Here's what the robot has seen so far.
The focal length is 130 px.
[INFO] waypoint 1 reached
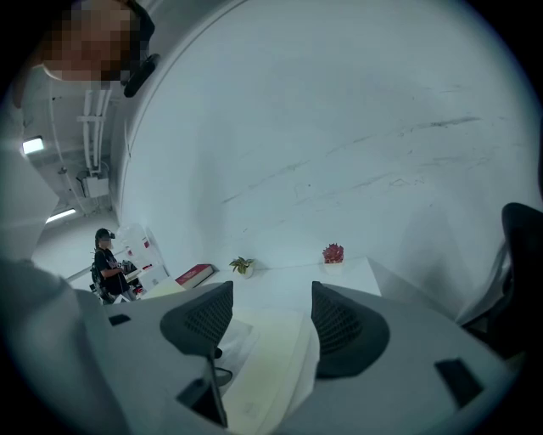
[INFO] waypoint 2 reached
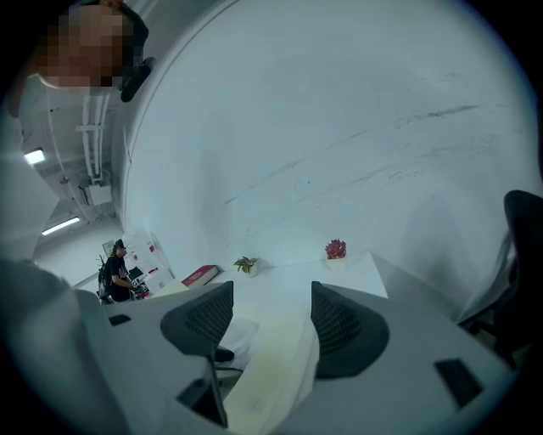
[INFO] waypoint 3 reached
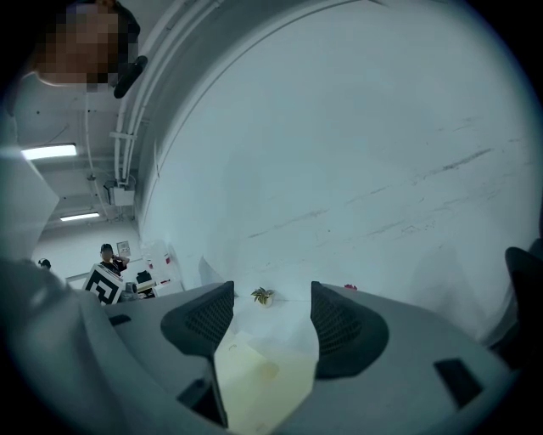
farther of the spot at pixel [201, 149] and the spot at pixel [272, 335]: the spot at pixel [201, 149]
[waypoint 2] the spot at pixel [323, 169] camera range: 31.4 cm
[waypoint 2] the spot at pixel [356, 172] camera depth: 28.1 cm
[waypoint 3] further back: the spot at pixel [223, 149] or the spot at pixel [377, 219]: the spot at pixel [223, 149]
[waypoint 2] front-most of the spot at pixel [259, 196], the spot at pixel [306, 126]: the spot at pixel [306, 126]
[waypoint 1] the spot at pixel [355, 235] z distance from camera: 32.2 cm
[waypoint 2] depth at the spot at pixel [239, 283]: 47.0 cm
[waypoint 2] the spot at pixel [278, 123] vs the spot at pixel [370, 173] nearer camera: the spot at pixel [370, 173]
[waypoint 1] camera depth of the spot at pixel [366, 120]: 23.0 cm
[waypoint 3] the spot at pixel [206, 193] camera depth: 68.2 cm
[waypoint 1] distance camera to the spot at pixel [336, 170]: 30.0 cm
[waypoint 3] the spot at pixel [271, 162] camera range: 45.2 cm
